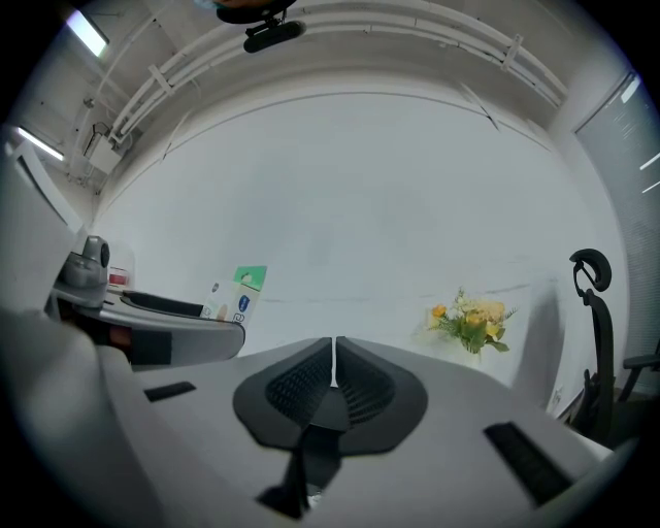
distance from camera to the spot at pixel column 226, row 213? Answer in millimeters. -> 533
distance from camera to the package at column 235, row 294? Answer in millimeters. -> 114
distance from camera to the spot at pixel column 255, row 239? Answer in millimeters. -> 497
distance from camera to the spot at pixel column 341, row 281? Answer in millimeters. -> 443
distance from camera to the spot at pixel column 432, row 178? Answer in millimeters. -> 481
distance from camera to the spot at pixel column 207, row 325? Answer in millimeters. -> 77
